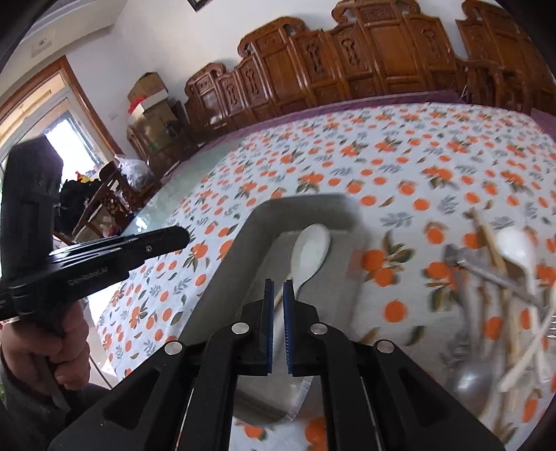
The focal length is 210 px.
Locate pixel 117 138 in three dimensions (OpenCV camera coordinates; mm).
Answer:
(-1647, -988, 1596)

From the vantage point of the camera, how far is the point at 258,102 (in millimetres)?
1303

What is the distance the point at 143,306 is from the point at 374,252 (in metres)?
0.36

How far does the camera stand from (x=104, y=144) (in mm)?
1537

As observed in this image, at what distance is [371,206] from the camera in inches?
9.76

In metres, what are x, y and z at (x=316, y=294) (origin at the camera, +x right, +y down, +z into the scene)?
(0.038, 0.058, 0.197)

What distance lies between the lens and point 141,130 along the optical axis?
1.54m

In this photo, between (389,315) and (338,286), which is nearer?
(389,315)

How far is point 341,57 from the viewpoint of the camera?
0.85m

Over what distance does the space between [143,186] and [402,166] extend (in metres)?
1.92

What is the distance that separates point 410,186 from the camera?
238 mm

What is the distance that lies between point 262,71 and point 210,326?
1515 mm

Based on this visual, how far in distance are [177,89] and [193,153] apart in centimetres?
76.5

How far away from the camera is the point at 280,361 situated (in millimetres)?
167

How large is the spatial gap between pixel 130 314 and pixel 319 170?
434mm

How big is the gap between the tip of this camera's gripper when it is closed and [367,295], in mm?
95

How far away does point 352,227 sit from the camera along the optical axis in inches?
8.71

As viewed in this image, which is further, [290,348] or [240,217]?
[240,217]

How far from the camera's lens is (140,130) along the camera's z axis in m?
1.53

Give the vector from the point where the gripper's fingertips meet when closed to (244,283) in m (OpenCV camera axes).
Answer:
(-0.038, 0.018, 0.103)

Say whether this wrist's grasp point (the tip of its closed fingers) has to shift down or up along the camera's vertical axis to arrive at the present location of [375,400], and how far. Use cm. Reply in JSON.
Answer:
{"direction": "down", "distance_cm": 1.8}

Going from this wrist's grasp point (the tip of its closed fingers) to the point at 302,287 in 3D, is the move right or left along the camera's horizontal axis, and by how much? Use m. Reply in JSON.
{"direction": "right", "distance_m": 0.025}

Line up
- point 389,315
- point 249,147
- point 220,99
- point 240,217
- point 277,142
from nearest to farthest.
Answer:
1. point 389,315
2. point 240,217
3. point 277,142
4. point 249,147
5. point 220,99

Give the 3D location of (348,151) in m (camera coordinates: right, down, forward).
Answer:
(0.132, -0.154, 0.363)

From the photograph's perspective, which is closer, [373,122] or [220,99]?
[373,122]

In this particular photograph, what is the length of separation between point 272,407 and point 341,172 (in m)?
0.33

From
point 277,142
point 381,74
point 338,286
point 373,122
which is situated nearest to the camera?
point 338,286
